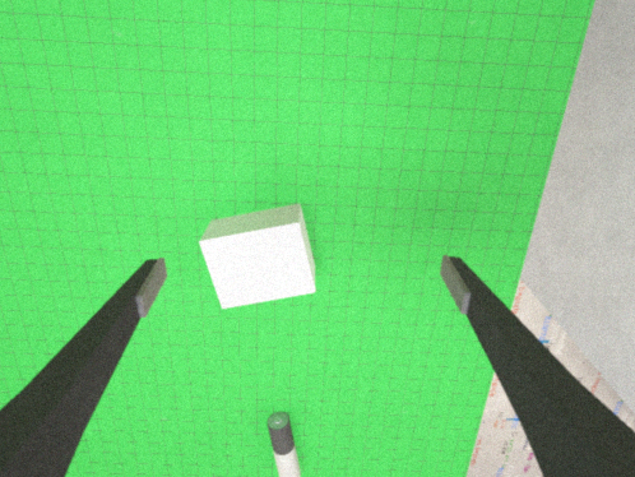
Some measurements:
Could you estimate how far the battery at (283, 448) is from the fingertips of the gripper?
A) 12 cm
B) 25 cm
C) 18 cm
B
Could you estimate how far the block at (259, 255) is from the fingertips of the gripper?
A) 7 cm
B) 11 cm
B
Could you estimate how far pixel (148, 151) is from the fingertips of the gripper?
A) 10 cm
B) 16 cm
B
